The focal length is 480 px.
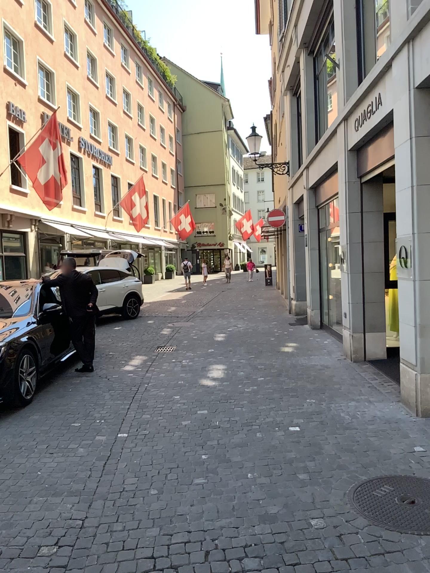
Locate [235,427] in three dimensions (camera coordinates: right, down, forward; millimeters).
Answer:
(183, 1354, 4543)

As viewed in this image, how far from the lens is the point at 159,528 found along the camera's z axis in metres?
2.91

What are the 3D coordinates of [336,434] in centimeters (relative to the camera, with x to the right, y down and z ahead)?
(106, 132, 422)

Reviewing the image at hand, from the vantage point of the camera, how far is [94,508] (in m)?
3.19

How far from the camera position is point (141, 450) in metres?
4.15

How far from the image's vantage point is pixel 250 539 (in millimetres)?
2736

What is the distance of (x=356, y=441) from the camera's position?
4.04 m

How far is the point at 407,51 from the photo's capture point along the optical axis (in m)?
4.55

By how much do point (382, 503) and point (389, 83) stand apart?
4072 millimetres

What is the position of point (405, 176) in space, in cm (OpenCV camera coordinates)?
(182, -104, 461)

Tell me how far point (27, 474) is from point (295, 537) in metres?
2.17

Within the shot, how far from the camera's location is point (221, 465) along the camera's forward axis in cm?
372

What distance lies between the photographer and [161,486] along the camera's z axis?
3.45m

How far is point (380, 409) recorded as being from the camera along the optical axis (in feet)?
15.7
